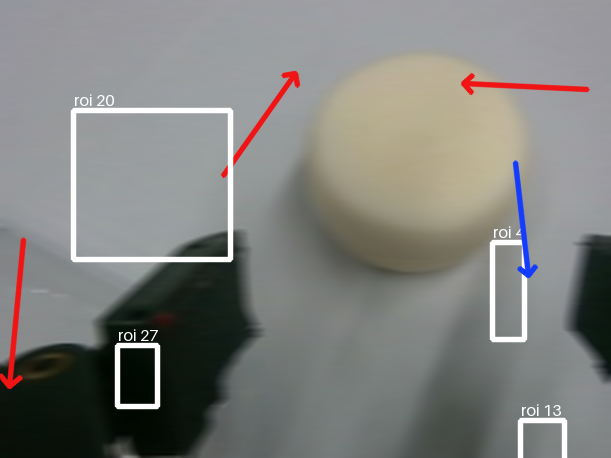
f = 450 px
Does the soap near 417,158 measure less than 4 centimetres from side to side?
no

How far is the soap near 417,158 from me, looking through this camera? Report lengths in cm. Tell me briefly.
Somewhere near 12.1 centimetres.

